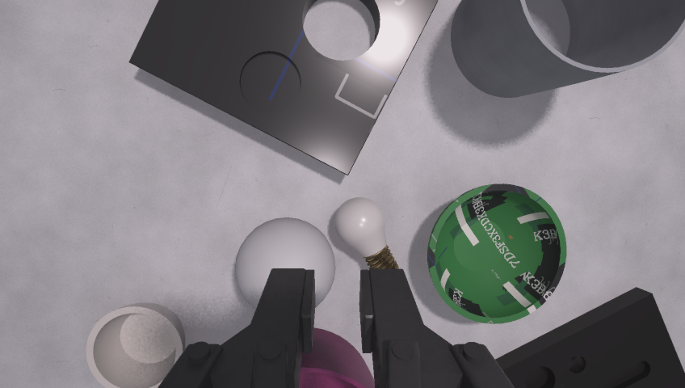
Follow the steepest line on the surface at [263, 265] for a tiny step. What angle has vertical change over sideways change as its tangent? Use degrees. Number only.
25
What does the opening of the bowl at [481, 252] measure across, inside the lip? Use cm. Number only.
7.7
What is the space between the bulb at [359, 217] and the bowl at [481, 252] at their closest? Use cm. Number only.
1.8
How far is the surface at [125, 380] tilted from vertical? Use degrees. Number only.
11
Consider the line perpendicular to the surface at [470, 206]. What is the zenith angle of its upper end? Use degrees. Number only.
44
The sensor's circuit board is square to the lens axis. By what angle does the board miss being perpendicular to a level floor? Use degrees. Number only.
84
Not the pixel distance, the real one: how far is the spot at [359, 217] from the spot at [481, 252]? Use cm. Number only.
9.2
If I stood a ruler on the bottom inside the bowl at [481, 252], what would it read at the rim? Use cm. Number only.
2.7
